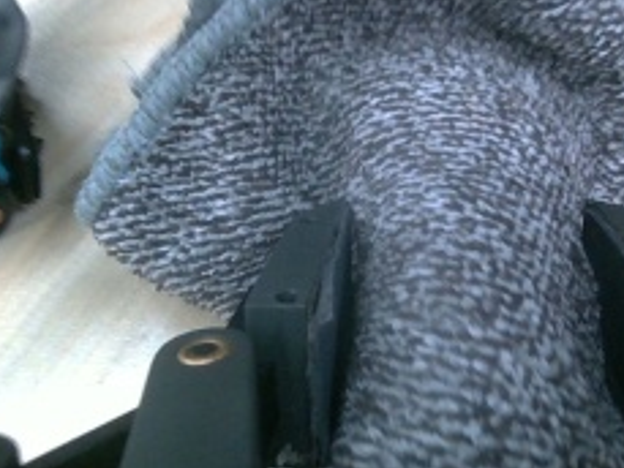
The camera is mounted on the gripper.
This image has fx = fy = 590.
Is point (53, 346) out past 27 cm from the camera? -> No.
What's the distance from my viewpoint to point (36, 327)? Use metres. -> Approximately 0.137 m.
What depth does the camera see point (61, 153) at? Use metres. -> Approximately 0.154 m.
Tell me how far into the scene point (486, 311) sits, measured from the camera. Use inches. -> Approximately 2.5 in.
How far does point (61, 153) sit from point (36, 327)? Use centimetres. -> Approximately 4.3 cm.
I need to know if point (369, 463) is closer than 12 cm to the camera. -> Yes.
